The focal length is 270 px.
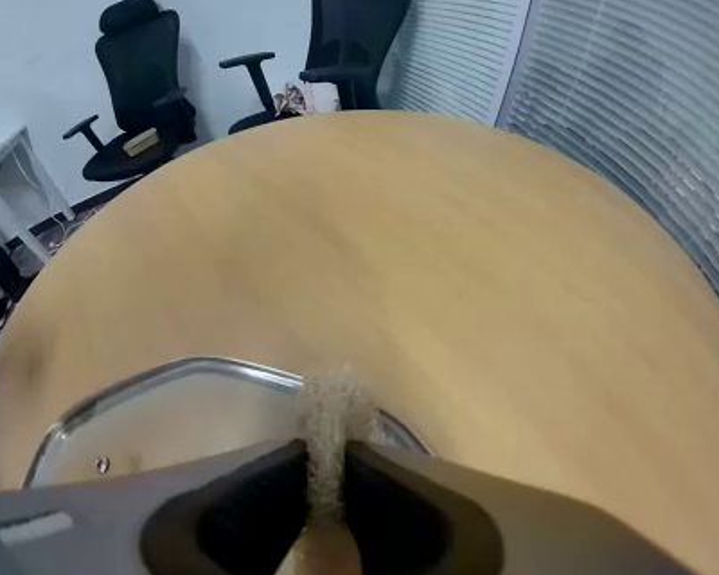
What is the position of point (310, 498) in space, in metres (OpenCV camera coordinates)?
(-0.017, 0.081, 0.085)

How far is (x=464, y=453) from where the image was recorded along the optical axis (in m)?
0.137

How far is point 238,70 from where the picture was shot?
1307 mm

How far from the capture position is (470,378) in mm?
166

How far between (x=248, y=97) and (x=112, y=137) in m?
0.911

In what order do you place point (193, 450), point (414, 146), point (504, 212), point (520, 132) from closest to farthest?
point (193, 450) → point (504, 212) → point (414, 146) → point (520, 132)

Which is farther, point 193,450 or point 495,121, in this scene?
point 495,121

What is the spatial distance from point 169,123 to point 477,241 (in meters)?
1.594

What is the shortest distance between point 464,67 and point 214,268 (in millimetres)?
956

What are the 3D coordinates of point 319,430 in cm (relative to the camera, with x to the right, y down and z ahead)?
(-1.5, 5.7, 9.9)

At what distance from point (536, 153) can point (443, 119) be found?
6.74 inches

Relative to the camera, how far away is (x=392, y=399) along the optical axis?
15.3 cm

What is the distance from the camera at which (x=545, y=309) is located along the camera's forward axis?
0.677 ft

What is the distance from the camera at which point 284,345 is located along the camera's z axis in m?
0.167

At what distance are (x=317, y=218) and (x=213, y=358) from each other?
0.154 metres

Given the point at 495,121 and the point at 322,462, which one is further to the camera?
the point at 495,121

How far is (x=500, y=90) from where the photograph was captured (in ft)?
2.041

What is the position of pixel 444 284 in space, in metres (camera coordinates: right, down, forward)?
(0.067, -0.003, 0.211)

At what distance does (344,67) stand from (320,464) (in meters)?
0.966

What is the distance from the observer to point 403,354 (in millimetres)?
172

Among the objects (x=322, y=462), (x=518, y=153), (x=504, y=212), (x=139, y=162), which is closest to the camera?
(x=322, y=462)

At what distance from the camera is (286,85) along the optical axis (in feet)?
3.463

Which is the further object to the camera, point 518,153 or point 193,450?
point 518,153
